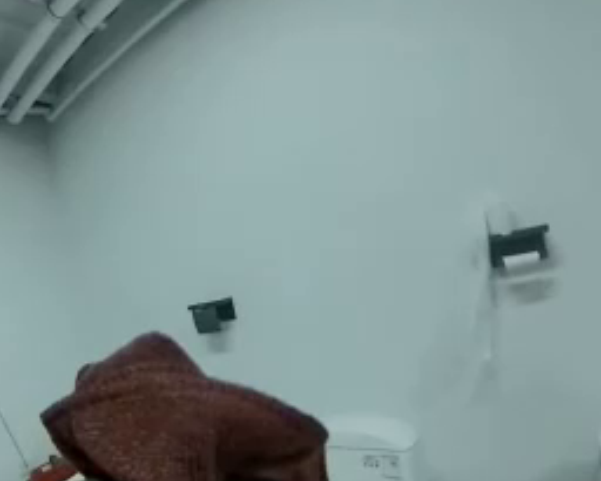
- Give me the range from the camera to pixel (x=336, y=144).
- 133 cm
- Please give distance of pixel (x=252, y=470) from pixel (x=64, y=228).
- 244 cm
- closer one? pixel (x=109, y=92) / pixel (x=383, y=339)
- Pixel (x=383, y=339)
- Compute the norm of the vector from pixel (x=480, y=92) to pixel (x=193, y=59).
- 119 cm
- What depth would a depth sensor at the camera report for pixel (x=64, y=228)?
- 200 cm
